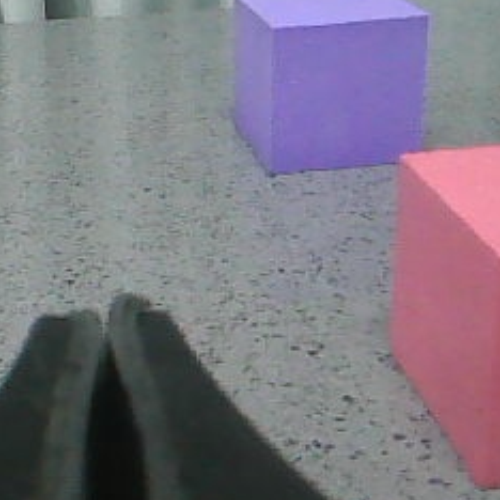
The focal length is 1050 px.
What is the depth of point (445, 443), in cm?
25.2
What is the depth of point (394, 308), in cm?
28.5
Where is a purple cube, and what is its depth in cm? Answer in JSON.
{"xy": [327, 56], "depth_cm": 39.5}
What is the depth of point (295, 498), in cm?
7.7
